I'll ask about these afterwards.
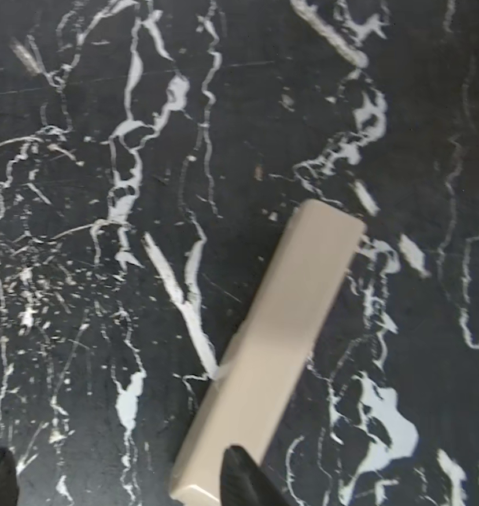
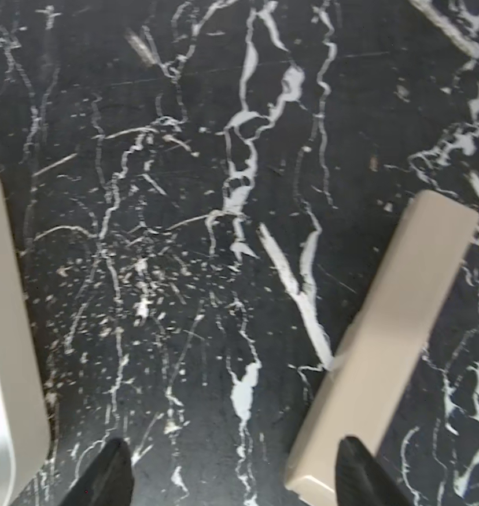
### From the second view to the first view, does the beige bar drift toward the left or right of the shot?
left

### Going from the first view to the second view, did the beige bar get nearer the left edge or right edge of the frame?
right edge

